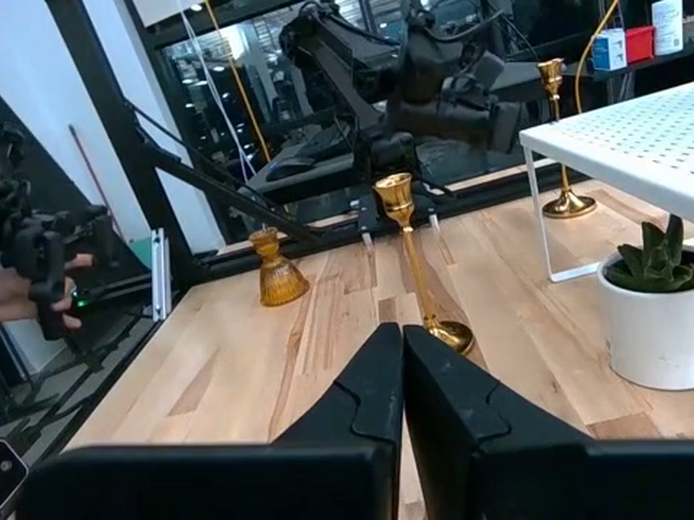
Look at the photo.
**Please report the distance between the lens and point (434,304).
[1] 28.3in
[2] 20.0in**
2

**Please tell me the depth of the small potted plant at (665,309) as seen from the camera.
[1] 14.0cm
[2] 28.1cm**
2

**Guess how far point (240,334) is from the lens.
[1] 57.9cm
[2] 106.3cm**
1

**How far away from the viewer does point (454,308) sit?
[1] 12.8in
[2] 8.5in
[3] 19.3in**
3

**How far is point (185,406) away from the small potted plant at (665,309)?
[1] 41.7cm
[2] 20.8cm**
1

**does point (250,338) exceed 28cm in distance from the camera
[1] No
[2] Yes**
2

